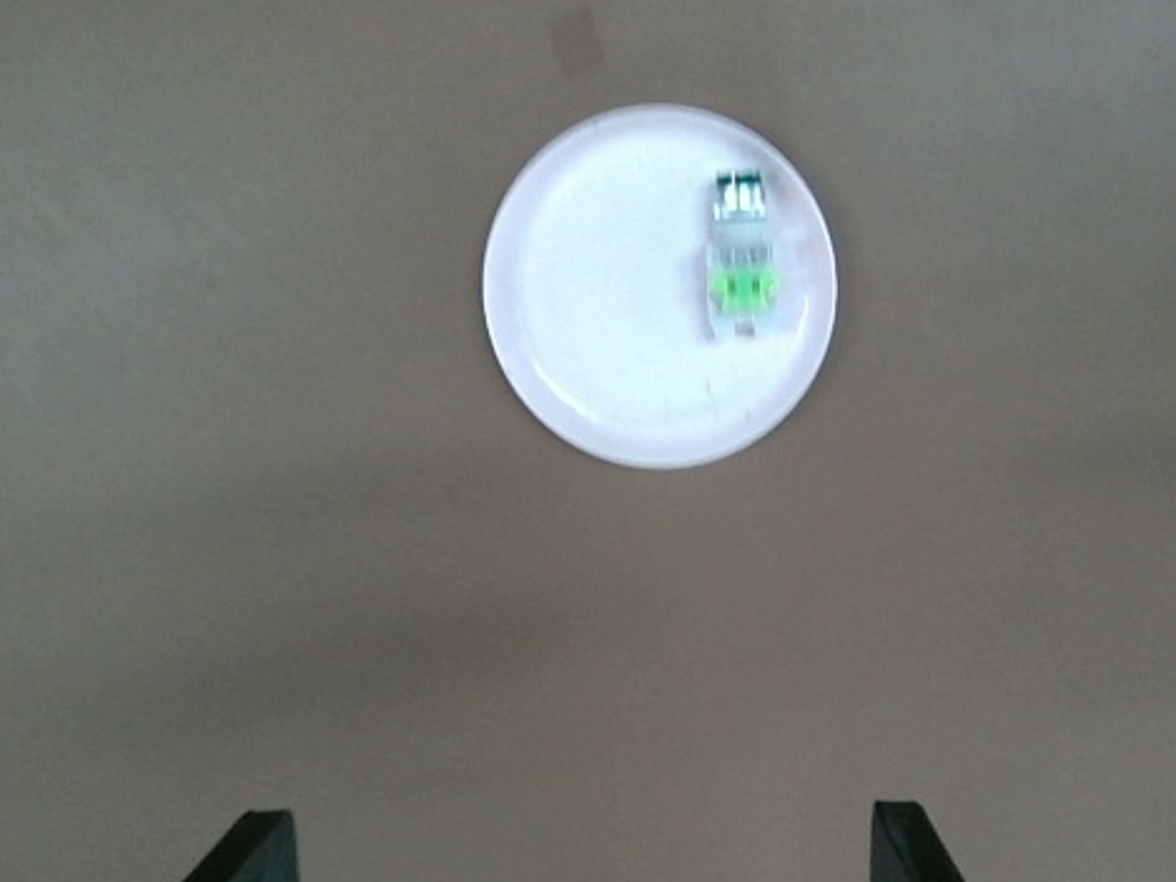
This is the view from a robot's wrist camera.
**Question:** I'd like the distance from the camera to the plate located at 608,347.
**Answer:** 53.1 cm

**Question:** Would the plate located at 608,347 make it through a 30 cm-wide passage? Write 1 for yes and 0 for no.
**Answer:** 1

